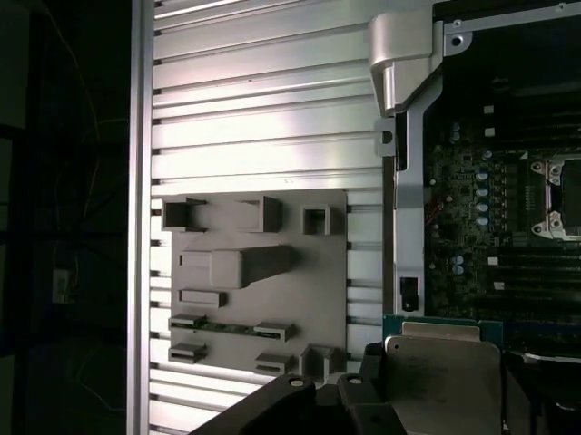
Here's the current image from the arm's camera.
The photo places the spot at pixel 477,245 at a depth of 30cm.
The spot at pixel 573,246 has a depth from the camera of 28cm.
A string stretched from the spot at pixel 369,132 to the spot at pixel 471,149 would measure 9cm.
